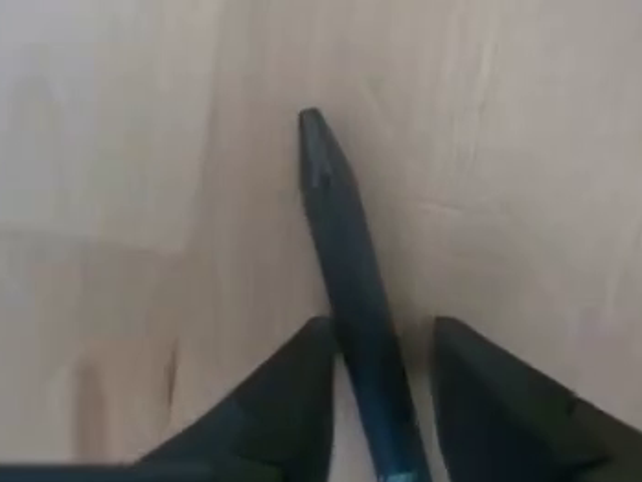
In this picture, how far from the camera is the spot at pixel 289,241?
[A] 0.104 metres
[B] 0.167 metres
A
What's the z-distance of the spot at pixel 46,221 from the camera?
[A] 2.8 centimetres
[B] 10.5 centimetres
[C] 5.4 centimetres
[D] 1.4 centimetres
B
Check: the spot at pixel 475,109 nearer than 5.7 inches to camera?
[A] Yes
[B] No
A
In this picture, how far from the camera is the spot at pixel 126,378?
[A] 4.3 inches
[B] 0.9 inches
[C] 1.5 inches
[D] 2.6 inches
A
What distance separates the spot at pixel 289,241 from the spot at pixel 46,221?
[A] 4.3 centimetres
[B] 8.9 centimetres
A
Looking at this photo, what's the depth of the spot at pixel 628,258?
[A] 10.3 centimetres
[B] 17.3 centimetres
A
